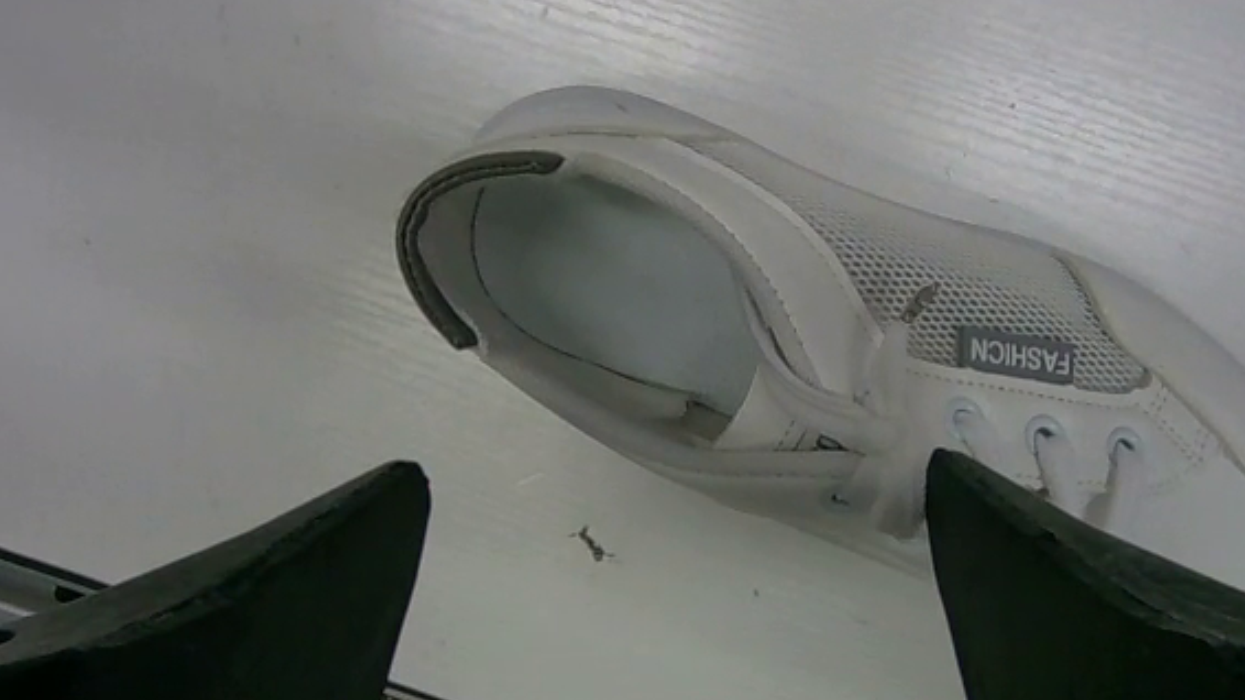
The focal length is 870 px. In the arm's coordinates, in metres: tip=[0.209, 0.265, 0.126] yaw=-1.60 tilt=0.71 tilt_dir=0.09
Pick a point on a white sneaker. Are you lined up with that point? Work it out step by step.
White sneaker: pixel (770, 333)
Where the gripper would land, going straight down: (699, 418)
Error right in the picture ≈ 0.016 m
Error up in the picture ≈ 0.020 m
Picture right, in the arm's axes = (cos(yaw), sin(yaw)) = (cos(-1.60), sin(-1.60)) = (-0.029, -1.000)
Picture up, in the arm's axes = (-sin(yaw), cos(yaw)) = (1.000, -0.029)
Move = error right × picture right + error up × picture up = 0.016 × (-0.029, -1.000) + 0.020 × (1.000, -0.029) = (0.020, -0.017) m
Target = tip + move = (0.209, 0.265) + (0.020, -0.017) = (0.229, 0.248) m
Length of the move = √(0.020² + (-0.017)²) = 0.026 m
Lined up (within 0.02 m)? 0.026 ≥ 0.02, so no
